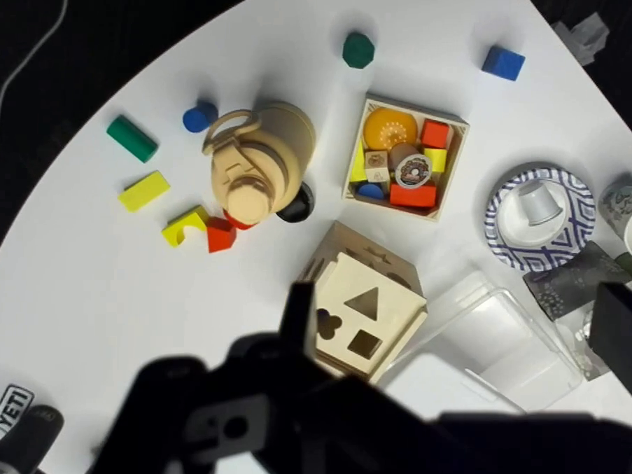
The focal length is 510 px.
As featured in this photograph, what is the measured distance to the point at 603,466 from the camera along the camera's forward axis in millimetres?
80

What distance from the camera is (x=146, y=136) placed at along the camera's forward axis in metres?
0.711

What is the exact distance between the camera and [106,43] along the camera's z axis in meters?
1.447

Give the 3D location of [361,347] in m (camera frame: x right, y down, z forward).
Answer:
(0.060, 0.145, 0.669)

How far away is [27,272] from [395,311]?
562 mm

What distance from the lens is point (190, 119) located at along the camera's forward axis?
2.105 ft

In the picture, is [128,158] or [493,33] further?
[128,158]

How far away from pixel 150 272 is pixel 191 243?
0.083 meters

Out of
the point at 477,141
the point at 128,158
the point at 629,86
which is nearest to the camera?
the point at 477,141

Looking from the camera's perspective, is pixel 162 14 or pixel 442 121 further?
pixel 162 14

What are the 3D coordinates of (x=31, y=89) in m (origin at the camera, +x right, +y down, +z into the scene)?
(-0.791, -0.411, 1.511)

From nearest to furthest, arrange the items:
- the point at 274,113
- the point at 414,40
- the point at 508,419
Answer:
the point at 508,419 → the point at 274,113 → the point at 414,40

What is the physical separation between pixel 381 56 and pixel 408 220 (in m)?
0.229

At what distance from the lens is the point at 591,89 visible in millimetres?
648

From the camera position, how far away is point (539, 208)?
2.222ft

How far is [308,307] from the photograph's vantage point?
13.9 cm

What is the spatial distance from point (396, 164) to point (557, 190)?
0.766ft

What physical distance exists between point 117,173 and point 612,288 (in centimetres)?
70.7

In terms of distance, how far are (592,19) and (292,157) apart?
944 millimetres

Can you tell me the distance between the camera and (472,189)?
71.1 cm

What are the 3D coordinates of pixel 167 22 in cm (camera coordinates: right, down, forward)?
(-39.3, -57.2, 141.2)

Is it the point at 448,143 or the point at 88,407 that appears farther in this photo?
the point at 88,407

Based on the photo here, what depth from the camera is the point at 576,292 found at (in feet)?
2.143
